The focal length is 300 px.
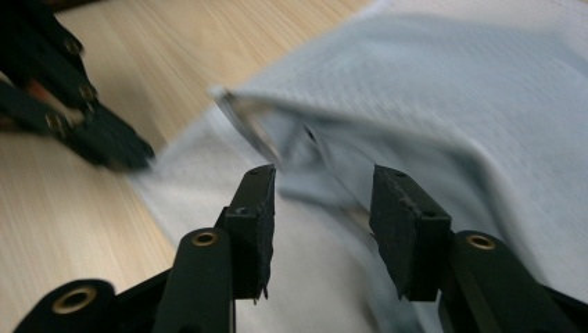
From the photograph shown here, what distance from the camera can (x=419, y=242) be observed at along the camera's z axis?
6.9 cm

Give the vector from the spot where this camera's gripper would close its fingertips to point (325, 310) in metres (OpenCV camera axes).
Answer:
(0.006, 0.062, 0.031)

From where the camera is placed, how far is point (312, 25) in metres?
0.253

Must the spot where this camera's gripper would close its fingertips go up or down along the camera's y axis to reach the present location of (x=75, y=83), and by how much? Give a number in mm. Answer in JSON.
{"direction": "up", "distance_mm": 47}

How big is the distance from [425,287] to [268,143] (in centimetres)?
13.3

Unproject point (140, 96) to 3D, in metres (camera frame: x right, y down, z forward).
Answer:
(-0.107, -0.049, 0.210)

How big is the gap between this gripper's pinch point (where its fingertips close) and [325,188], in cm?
6.3

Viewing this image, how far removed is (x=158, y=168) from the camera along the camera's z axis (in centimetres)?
18.1

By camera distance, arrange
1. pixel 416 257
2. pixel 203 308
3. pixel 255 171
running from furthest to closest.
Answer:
1. pixel 255 171
2. pixel 416 257
3. pixel 203 308

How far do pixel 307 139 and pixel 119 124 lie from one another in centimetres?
10.6

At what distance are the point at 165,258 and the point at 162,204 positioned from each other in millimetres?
31

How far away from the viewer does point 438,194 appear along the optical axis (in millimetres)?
171

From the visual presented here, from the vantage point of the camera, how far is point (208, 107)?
0.206 m

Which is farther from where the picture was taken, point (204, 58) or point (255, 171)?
point (204, 58)

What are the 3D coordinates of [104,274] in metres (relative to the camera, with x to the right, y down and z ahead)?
(-0.095, 0.054, 0.150)

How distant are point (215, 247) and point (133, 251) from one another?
0.379ft

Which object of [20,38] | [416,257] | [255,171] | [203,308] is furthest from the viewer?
[20,38]

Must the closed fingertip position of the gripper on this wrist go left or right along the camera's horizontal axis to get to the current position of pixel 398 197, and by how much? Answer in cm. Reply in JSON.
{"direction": "right", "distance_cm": 1.9}

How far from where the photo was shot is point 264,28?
0.251m

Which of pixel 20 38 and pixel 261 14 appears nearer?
pixel 20 38

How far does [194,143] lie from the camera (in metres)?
0.191

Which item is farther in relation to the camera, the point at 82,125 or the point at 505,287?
the point at 82,125

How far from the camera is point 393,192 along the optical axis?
0.275 ft

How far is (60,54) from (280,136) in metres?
0.119

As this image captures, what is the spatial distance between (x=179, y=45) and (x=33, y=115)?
0.133 metres

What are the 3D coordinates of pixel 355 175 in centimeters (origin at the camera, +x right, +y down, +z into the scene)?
(3.6, 0.5, 17.6)

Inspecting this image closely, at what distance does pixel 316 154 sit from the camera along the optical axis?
0.185 m
